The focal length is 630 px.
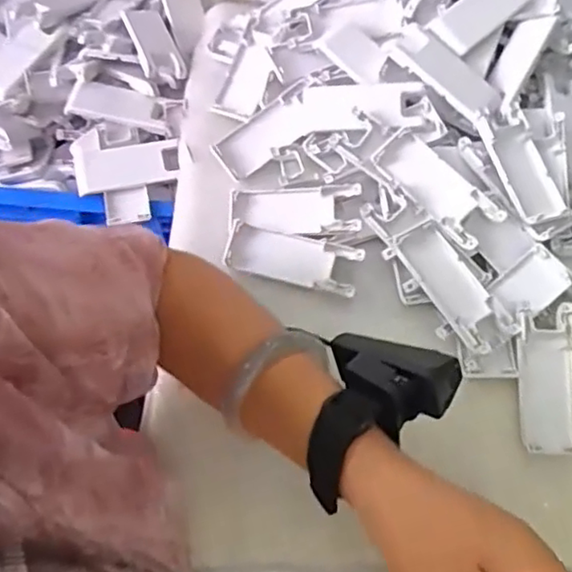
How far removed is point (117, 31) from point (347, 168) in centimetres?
30.1

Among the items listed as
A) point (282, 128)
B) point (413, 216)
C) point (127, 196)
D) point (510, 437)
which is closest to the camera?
point (510, 437)

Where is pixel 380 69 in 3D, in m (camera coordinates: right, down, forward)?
(0.079, -0.181, 0.524)

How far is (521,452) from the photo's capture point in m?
0.42

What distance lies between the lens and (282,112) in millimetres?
531

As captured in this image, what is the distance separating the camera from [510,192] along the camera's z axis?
1.579 feet

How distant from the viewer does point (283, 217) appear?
52.2 centimetres

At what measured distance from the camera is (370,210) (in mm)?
468

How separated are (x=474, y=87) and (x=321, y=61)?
132 mm

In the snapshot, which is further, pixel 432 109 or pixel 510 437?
pixel 432 109

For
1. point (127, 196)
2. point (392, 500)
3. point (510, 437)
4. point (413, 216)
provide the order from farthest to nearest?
point (127, 196), point (413, 216), point (510, 437), point (392, 500)

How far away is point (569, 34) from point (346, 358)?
1.276ft

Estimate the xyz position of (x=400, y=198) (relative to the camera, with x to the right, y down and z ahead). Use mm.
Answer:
(87, -67, 478)

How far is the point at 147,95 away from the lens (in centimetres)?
60.1

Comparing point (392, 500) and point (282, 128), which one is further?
point (282, 128)

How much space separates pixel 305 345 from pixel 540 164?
26.8 centimetres

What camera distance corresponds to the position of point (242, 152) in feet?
1.73

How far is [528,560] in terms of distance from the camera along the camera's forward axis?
28.1 centimetres

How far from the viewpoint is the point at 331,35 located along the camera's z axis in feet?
1.76

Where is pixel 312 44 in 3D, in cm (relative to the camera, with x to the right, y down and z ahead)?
(2.3, -20.9, 54.4)

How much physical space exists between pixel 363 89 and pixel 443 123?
71 mm

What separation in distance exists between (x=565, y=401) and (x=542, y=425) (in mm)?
24

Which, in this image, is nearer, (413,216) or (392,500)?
(392,500)
